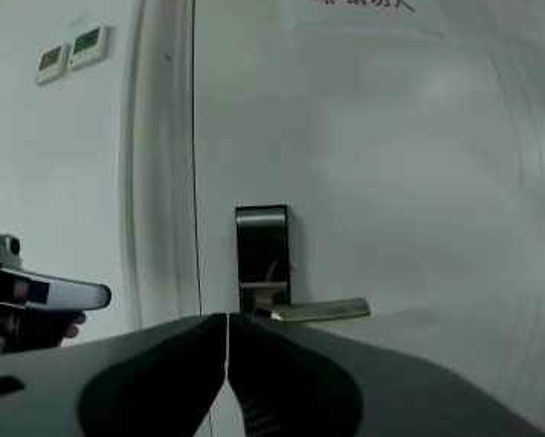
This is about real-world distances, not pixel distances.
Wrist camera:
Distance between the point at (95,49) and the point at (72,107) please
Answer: 4.9 inches.
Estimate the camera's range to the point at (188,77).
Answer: 12.4 inches.
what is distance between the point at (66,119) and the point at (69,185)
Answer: 5.3 inches.
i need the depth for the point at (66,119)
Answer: 12.2 inches.
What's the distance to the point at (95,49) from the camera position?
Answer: 11.6 inches.
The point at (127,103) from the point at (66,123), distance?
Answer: 6.6 inches.
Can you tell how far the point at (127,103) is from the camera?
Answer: 11.2 inches.
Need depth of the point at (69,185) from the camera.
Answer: 12.3 inches.
